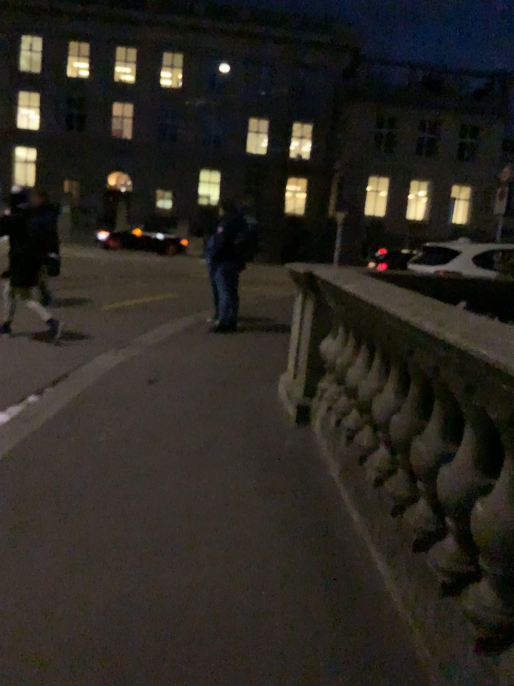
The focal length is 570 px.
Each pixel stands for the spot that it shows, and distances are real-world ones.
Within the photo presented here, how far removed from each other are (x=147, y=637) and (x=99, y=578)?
1.21 feet

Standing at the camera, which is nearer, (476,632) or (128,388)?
(476,632)

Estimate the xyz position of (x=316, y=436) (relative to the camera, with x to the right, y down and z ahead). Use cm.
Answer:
(38, 64, 366)

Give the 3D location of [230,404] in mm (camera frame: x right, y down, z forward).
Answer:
(-193, 517, 4293)

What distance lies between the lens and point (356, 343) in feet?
10.1

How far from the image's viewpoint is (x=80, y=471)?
118 inches

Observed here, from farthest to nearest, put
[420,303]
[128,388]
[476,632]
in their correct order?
[128,388]
[420,303]
[476,632]

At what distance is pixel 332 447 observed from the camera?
327 cm

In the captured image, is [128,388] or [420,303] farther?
[128,388]

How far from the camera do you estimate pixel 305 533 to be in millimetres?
2551

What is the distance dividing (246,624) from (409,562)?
0.62 metres

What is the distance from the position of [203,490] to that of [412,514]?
1.12 metres

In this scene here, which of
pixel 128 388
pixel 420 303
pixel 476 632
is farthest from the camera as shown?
pixel 128 388

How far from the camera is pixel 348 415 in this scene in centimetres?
310

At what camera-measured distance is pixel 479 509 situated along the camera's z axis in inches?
63.9

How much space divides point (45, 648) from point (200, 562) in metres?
0.66

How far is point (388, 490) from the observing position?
242cm

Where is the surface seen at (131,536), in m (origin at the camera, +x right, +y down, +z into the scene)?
(-0.53, 0.84, 2.42)

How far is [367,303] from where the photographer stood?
98.7 inches

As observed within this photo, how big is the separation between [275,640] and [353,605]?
1.16 ft

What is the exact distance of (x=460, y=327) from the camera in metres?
1.82

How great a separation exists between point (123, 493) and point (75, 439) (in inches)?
30.8
